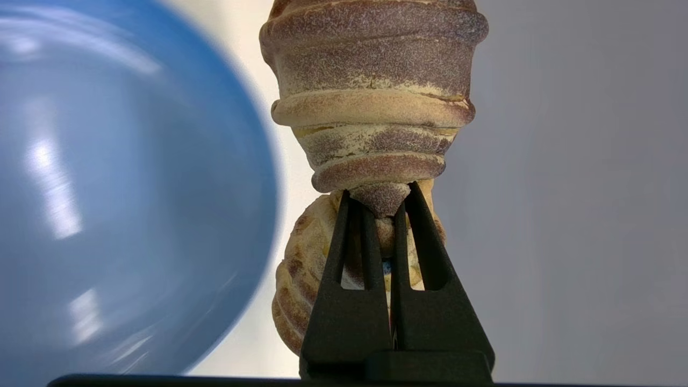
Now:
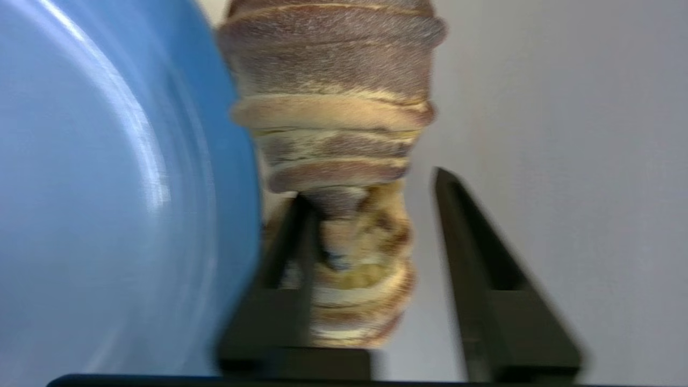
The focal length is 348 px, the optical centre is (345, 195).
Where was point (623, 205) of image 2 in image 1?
[638, 185]
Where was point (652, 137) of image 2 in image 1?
[659, 118]
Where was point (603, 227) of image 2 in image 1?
[619, 207]
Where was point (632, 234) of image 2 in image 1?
[651, 212]
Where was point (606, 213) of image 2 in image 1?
[621, 194]
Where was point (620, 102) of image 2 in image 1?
[620, 90]
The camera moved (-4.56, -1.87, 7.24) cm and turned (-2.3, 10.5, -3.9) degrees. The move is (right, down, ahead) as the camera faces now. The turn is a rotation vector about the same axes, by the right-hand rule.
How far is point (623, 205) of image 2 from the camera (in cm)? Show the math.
In image 1: (638, 185)
Lens distortion: small
Without the rotation = (638, 185) rotated by (2.3, -10.5, 3.9) degrees = (543, 189)
Disparity in x = 543 - 623 = -80 px
Pixels from centre = 543 - 345 = 198 px
Depth = (focal length * move right - pixels from centre * move ahead) / disparity = (348 * (-4.56) - 198 * 7.24) / (-80) = (-1586.88 - 1433.52) / (-80) = -3020.4 / (-80) = 37.8 cm
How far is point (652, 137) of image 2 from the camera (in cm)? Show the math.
In image 1: (659, 118)
Lens distortion: small
Without the rotation = (659, 118) rotated by (2.3, -10.5, 3.9) degrees = (565, 131)
Disparity in x = 565 - 652 = -87 px
Pixels from centre = 565 - 345 = 220 px
Depth = (focal length * move right - pixels from centre * move ahead) / disparity = (348 * (-4.56) - 220 * 7.24) / (-87) = (-1586.88 - 1592.8) / (-87) = -3179.68 / (-87) = 36.5 cm
